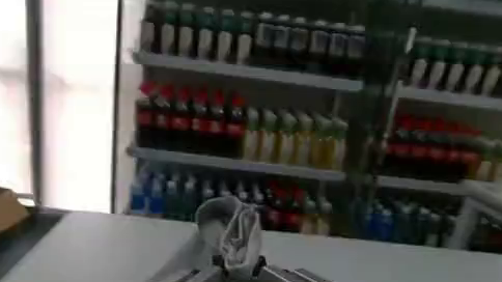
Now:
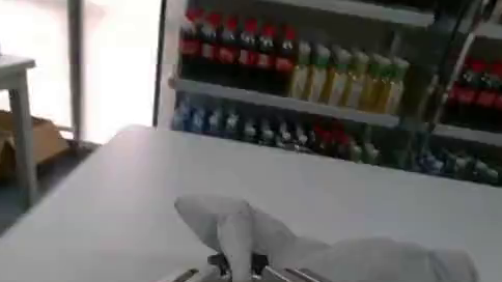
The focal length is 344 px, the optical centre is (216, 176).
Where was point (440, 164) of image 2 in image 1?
[388, 212]
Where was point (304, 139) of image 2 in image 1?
[261, 197]
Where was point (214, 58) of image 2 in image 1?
[169, 127]
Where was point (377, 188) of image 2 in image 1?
[312, 259]
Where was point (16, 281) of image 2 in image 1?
out of view
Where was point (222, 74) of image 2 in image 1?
[177, 141]
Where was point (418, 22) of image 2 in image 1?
[350, 87]
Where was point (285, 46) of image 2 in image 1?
[235, 113]
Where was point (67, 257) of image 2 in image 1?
out of view
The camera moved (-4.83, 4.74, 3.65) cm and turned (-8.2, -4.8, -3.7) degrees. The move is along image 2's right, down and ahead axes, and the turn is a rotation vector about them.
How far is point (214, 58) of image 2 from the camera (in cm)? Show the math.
Same point in image 1: (169, 127)
Lens distortion: small
Without the rotation = (169, 127) rotated by (8.2, 4.8, 3.7) degrees = (202, 74)
Shift in y = 74 − 58 = 16 px
Pixels from centre = 74 − 176 = -102 px
Depth = (focal length × move down − pixels from centre × move ahead) ÷ shift = (344 × 4.74 − (-102) × 3.65) ÷ 16 = (1630.56 − (-372.3)) ÷ 16 = 2002.86 ÷ 16 = 125.2 cm
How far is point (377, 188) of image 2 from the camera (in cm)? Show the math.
Same point in image 1: (312, 259)
Lens distortion: small
Without the rotation = (312, 259) rotated by (8.2, 4.8, 3.7) degrees = (337, 217)
Shift in x = 337 − 377 = -40 px
Pixels from centre = 337 − 216 = 121 px
Depth = (focal length × move right − pixels from centre × move ahead) ÷ shift = (344 × (-4.83) − 121 × 3.65) ÷ (-40) = (-1661.52 − 441.65) ÷ (-40) = -2103.17 ÷ (-40) = 52.6 cm
